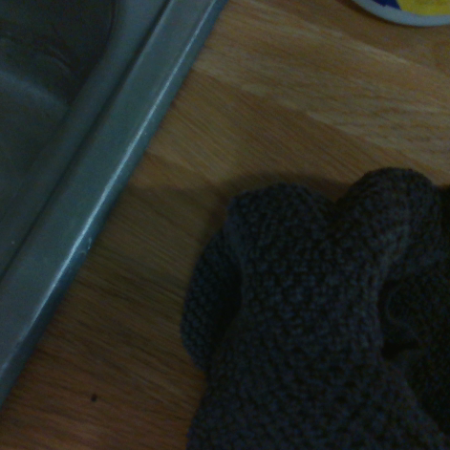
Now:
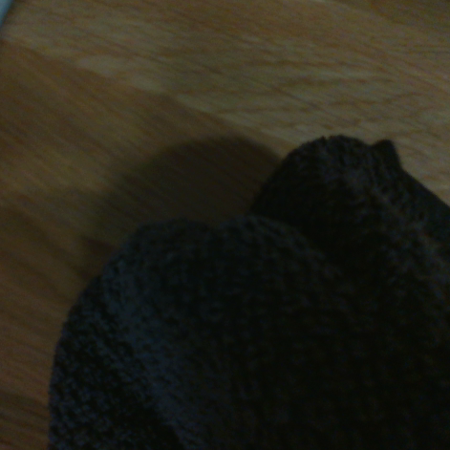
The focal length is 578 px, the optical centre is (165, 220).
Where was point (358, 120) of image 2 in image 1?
[428, 136]
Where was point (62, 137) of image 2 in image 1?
[231, 131]
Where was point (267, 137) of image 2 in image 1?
[367, 142]
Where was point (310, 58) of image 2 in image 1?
[396, 96]
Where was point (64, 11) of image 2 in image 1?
[236, 55]
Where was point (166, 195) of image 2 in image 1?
[298, 172]
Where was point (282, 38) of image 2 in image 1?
[378, 82]
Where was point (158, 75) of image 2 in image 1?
[295, 98]
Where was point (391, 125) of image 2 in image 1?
[449, 141]
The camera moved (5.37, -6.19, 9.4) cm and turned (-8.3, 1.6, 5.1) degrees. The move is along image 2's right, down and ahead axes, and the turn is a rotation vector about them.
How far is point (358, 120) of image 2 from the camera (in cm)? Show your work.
Match in image 1: (428, 136)
Lens distortion: small
Corrected for the turn = (428, 136) rotated by (8.3, -1.6, -5.1) degrees = (405, 26)
Parallax in y = 26 - 120 = -94 px
Pixels from centre = 26 - 220 = -194 px
Depth = (focal length * move down - pixels from centre * move ahead) / parallax = (578 * (-6.19) - (-194) * 9.4) / (-94) = (-3577.82 - (-1823.6)) / (-94) = -1754.22 / (-94) = 18.7 cm
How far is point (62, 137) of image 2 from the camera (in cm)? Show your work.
Match in image 1: (231, 131)
Lens distortion: small
Corrected for the turn = (231, 131) rotated by (8.3, -1.6, -5.1) degrees = (204, 38)
Parallax in x = 204 - 62 = 142 px
Pixels from centre = 204 - 165 = 39 px
Depth = (focal length * move right - pixels from centre * move ahead) / parallax = (578 * 5.37 - 39 * 9.4) / 142 = (3103.86 - 366.6) / 142 = 2737.26 / 142 = 19.3 cm
